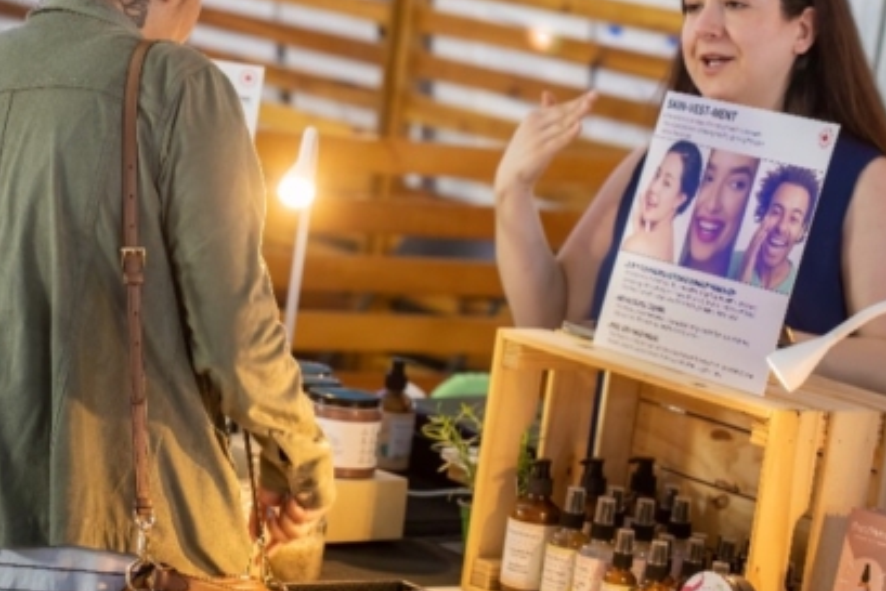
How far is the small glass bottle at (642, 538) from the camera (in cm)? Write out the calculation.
Endpoints: (636, 497), (638, 579)
Actual size ~ 10.8 cm
Size in the image = sqrt((638 - 636)**2 + (579 - 497)**2) = 82 px
Focal length ~ 2110 px
Distance = focal length * actual size / size in the image = 2110 * 10.8 / 82 = 277.9 cm
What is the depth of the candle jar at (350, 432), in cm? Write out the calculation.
Endpoints: (345, 387), (345, 478)
Actual size ~ 14.2 cm
Size in the image = 478 - 387 = 91 px
Distance = focal length * actual size / size in the image = 2110 * 14.2 / 91 = 329.3 cm
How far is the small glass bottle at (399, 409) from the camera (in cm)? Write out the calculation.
Endpoints: (402, 360), (394, 473)
Actual size ~ 19.3 cm
Size in the image = sqrt((402 - 394)**2 + (473 - 360)**2) = 113 px
Distance = focal length * actual size / size in the image = 2110 * 19.3 / 113 = 360.4 cm
